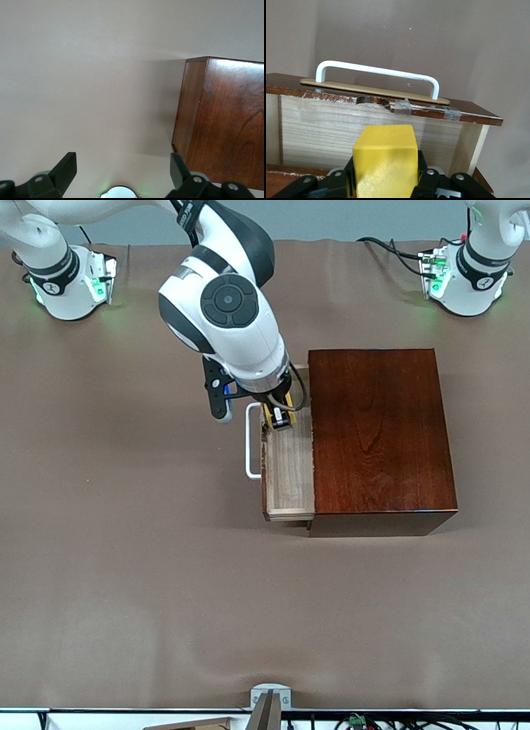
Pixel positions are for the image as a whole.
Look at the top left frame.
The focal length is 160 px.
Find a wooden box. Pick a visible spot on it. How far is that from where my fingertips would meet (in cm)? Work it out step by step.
Where the fingertips would meet: pixel (123, 161), depth ≈ 16.4 cm
Wooden box: pixel (222, 124), depth ≈ 41.3 cm
Forward = object depth - fingertip depth = 41.3 - 16.4 = 24.9 cm
Right of the fingertips ≈ 24.4 cm
Down from the fingertips ≈ -0.1 cm
Total distance = sqrt(forward^2 + right^2 + down^2) = sqrt(24.9^2 + 24.4^2 + (-0.1)^2) = 34.9 cm
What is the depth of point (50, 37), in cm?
60.4
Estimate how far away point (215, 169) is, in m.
0.442
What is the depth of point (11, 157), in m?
0.731
